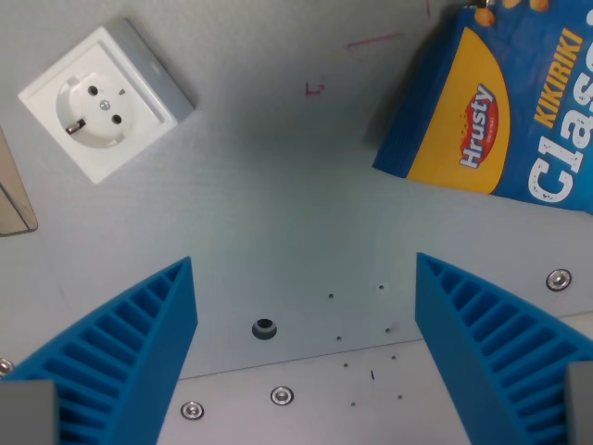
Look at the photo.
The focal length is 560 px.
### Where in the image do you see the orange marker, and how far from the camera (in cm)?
Orange marker not found

### Ranking the spot at (397, 395) and the spot at (346, 58) by distance from the camera, which comes out farther?
spot at (397, 395)

### Please report the distance between the lens and the white wall socket. Measure in cm.
31.4

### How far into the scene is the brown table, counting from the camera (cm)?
Can't see any brown table

### Need to know if the spot at (89, 289) is further from the camera than the spot at (505, 181). (Y/N)
Y

